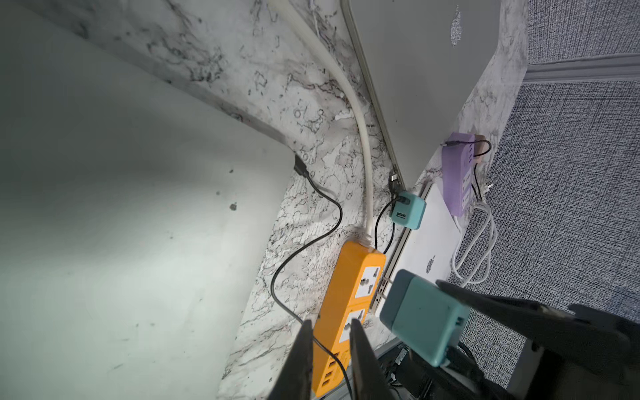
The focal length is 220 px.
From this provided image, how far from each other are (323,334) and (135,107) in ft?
0.744

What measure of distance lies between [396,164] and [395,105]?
0.062 metres

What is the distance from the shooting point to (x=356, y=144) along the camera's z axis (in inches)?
8.33

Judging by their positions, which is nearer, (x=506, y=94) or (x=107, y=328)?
(x=107, y=328)

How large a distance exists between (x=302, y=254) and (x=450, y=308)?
120 millimetres

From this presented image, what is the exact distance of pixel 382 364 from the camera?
421 millimetres

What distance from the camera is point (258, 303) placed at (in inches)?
7.24

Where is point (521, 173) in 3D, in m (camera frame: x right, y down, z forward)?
(0.556, -0.082, 0.638)

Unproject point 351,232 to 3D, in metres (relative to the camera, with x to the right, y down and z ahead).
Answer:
(0.027, 0.030, 0.247)

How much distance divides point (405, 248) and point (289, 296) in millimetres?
199

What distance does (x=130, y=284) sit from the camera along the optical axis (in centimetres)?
10.7

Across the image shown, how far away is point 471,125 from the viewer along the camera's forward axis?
1.361 feet

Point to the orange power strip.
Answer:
[349,297]

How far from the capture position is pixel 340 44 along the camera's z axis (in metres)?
0.168

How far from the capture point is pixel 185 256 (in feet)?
0.395

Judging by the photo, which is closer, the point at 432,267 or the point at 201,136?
the point at 201,136

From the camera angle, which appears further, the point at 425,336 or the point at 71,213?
the point at 425,336

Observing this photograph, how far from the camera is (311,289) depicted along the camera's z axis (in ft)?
0.742
